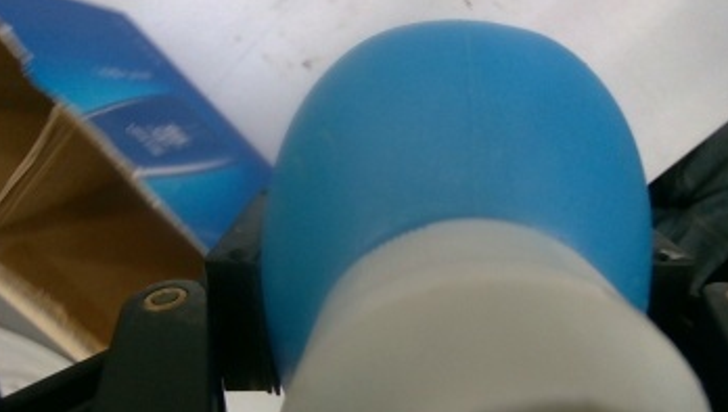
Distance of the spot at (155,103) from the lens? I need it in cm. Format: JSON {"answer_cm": 29.6}
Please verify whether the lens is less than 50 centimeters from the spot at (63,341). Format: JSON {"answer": true}
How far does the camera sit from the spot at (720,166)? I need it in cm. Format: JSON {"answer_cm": 47.6}
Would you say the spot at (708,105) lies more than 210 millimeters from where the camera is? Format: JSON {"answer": true}
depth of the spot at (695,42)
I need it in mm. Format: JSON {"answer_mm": 327}
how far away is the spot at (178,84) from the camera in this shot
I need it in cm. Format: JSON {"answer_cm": 34.7}
